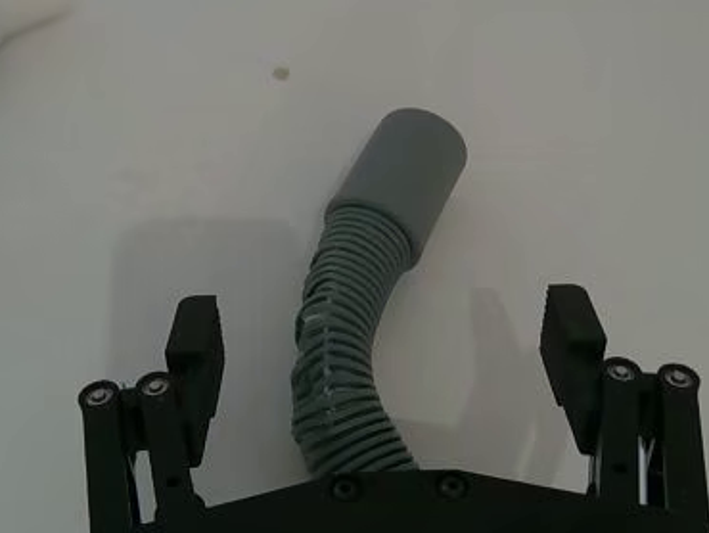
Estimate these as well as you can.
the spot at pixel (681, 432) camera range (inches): 6
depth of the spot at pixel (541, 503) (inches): 5
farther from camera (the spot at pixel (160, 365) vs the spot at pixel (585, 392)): spot at pixel (160, 365)
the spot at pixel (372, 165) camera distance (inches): 8
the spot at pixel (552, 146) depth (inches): 10
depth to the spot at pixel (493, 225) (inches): 9
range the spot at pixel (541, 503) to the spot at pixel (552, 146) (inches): 6
